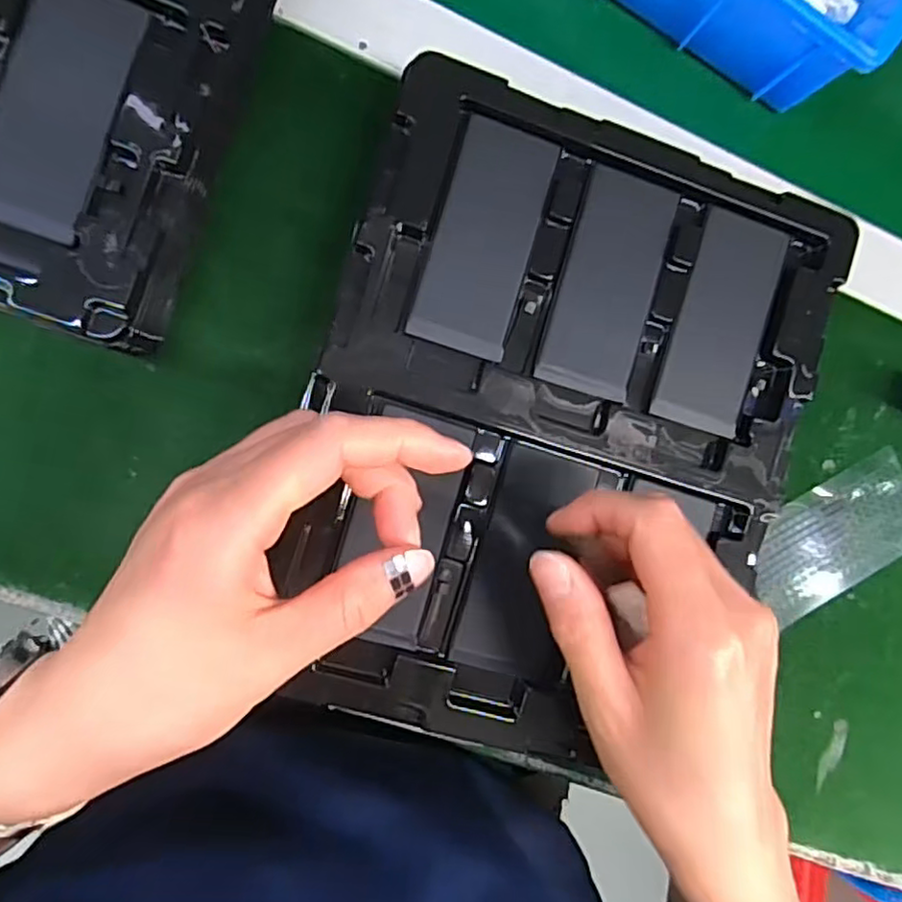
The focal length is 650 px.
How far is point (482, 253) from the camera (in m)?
0.281
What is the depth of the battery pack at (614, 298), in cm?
29.1
